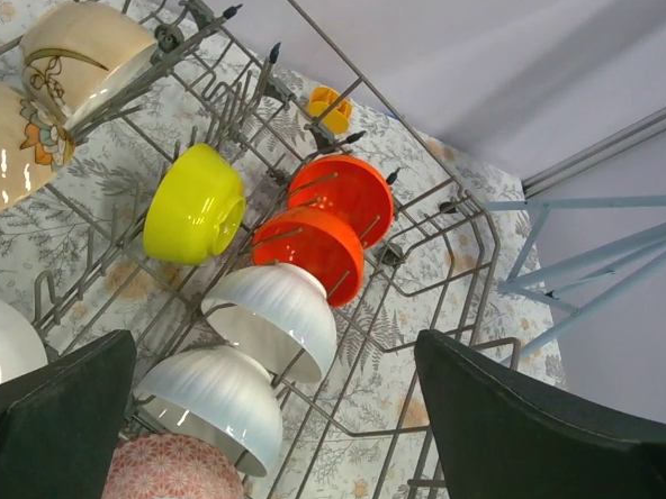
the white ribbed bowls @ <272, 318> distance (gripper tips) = 0.196 meters.
